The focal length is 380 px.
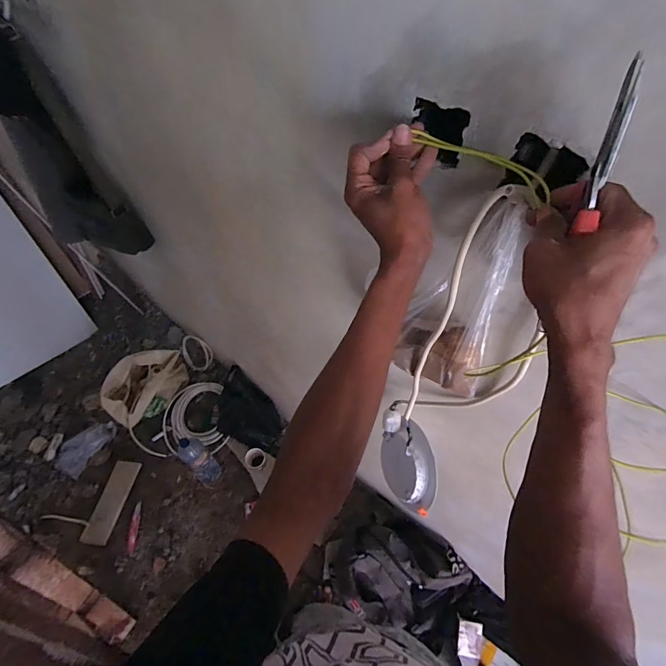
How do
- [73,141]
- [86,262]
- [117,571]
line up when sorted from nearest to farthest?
[73,141]
[117,571]
[86,262]

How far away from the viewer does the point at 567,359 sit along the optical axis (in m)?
0.266

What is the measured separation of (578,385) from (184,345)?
1675mm

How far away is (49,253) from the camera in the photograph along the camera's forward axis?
1559 millimetres

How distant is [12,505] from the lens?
1335mm

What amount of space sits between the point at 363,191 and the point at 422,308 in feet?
0.595

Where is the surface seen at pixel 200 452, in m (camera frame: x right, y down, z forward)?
(-0.460, 0.414, 1.306)

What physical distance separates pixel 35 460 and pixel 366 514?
1287 millimetres

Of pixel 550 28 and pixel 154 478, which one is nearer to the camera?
pixel 550 28

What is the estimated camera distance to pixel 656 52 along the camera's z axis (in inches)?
9.33

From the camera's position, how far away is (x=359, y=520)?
123.6cm

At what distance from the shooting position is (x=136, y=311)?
189.6cm

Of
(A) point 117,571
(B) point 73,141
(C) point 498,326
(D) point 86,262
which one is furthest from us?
(D) point 86,262

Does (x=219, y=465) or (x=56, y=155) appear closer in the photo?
(x=56, y=155)

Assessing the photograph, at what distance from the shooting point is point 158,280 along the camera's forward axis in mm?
1909

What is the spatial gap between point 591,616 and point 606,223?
271 mm

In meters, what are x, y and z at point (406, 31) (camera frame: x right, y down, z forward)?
(0.066, -0.271, 0.338)

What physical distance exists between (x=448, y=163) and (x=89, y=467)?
5.363 feet

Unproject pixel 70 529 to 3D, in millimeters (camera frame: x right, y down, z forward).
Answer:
(-932, 699, 1336)

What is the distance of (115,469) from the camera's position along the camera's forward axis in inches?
56.76

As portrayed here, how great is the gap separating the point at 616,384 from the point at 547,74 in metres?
0.322

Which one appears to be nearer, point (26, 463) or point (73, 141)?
point (73, 141)

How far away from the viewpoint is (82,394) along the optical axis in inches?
64.11
